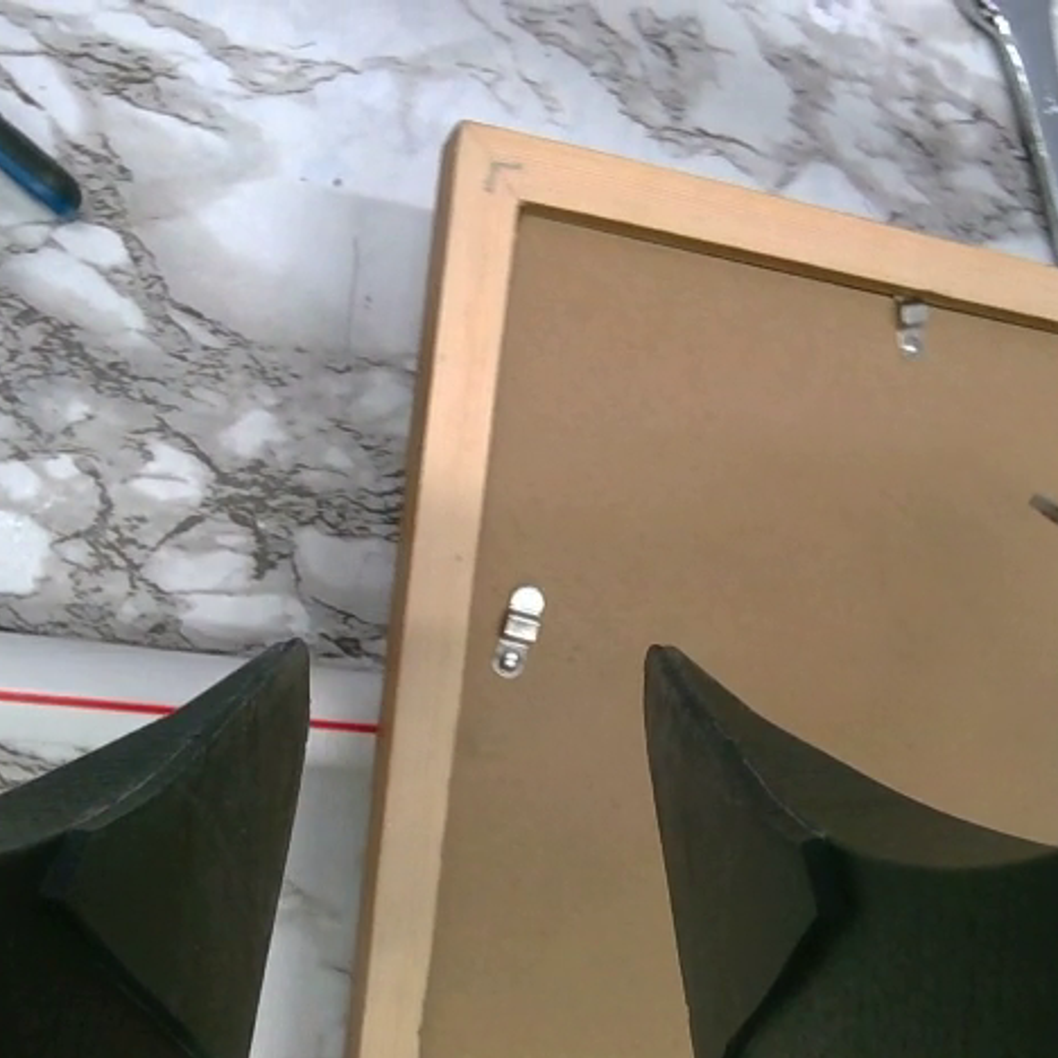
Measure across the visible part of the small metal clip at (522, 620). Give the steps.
Physical size ≈ 2.3 cm
Edges: (506, 678), (532, 589)
Size in pixels = √((532 − 506)² + (678 − 589)²) = 93 px
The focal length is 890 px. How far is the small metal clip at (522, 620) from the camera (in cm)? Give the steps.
Depth = focal length × physical size ÷ size in pixels = 890 × 2.3 ÷ 93 = 22.0 cm
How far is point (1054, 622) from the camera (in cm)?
26.9
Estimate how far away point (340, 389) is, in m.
0.244
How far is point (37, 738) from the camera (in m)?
0.202
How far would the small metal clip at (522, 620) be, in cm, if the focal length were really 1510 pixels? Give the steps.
Depth = focal length × physical size ÷ size in pixels = 1510 × 2.3 ÷ 93 = 37.3 cm
